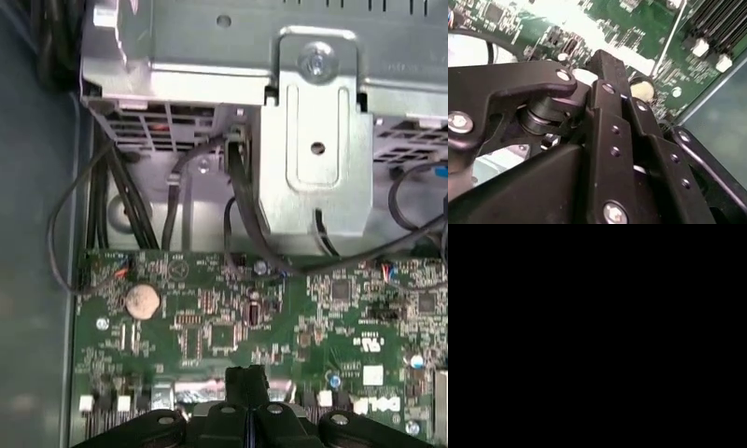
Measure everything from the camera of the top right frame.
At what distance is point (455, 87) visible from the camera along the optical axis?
0.078 m

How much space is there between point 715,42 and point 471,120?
180 mm

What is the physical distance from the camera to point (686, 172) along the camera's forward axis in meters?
0.094

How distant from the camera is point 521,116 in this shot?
0.108m

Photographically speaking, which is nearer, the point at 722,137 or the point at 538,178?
the point at 538,178

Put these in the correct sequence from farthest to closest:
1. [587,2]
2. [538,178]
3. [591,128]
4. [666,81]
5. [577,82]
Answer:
[666,81]
[587,2]
[577,82]
[591,128]
[538,178]

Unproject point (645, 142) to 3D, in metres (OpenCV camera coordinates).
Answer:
(0.016, 0.010, 0.105)

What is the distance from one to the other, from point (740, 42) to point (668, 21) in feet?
0.171

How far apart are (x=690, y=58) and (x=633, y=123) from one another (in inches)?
4.95

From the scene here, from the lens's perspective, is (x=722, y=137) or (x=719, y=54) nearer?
(x=719, y=54)

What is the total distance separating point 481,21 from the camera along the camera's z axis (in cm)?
21.3

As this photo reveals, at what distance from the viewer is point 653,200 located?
8.7cm

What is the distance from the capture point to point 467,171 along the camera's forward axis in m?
0.072

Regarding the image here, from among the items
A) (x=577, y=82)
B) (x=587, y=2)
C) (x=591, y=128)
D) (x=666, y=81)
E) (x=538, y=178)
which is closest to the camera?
(x=538, y=178)

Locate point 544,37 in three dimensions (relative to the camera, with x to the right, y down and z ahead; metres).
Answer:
(-0.038, -0.055, 0.218)

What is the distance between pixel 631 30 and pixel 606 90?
104 mm

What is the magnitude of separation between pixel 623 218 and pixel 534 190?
0.80 inches

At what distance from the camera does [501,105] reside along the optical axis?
9.0 cm

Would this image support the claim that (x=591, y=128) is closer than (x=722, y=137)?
Yes

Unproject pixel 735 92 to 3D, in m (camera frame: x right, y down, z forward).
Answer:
(0.099, -0.014, 0.222)

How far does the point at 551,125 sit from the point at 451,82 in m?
0.041

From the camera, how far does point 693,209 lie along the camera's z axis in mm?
79

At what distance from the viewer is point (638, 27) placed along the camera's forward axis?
0.211m
